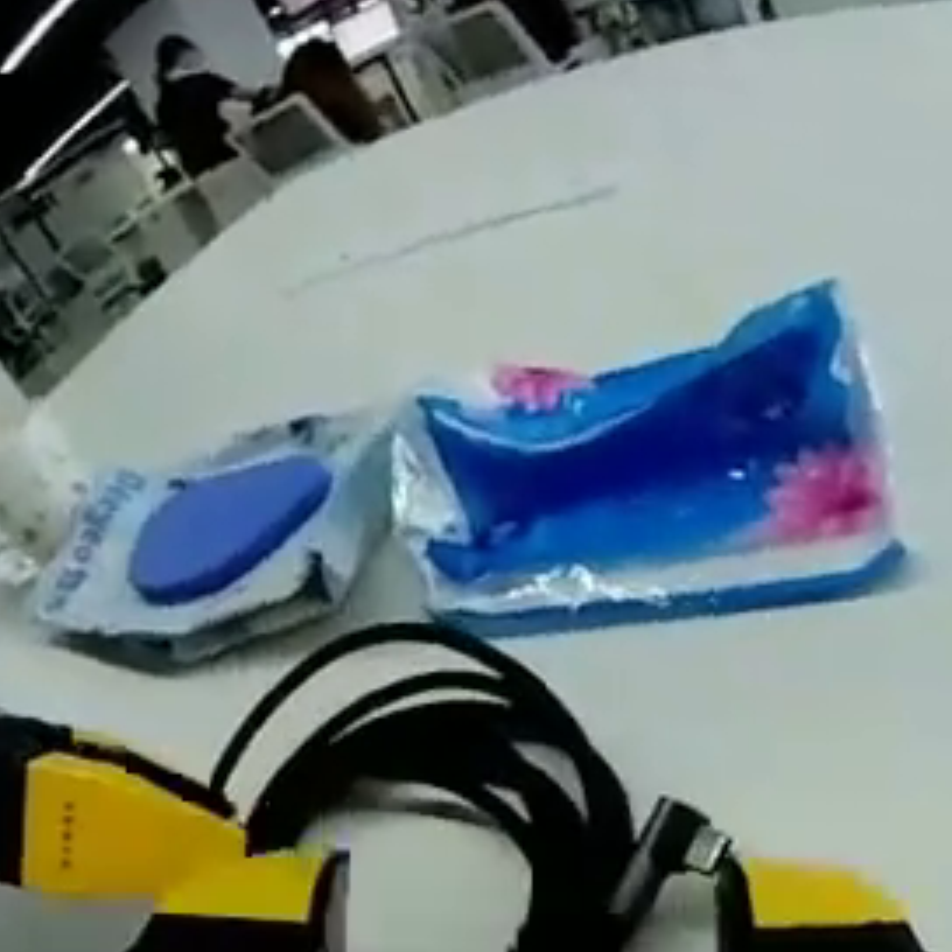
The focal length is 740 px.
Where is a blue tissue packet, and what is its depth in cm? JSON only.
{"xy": [712, 477], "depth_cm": 19.5}
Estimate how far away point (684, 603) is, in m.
0.17
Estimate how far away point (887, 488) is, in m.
0.17
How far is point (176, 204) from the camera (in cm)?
360.6
